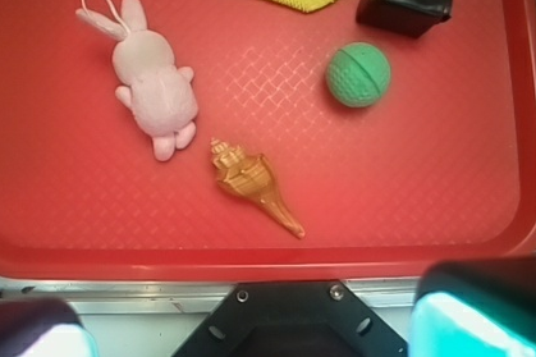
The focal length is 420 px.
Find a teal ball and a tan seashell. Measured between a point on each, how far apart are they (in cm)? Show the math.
Teal ball: at (356, 74), depth ~ 25.8 cm
Tan seashell: at (251, 182), depth ~ 26.4 cm
Gap across the image ~ 9.2 cm
Depth gap = 26.4 - 25.8 = 0.6 cm
Distance = sqrt(gap across the image**2 + depth gap**2) = sqrt(9.2**2 + 0.6**2) = 9.2 cm
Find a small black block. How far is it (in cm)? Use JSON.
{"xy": [406, 3], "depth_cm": 26.1}
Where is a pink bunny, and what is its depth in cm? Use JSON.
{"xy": [154, 86], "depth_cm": 25.3}
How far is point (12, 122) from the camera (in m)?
0.286
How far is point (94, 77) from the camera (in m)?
0.290
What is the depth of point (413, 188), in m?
0.287
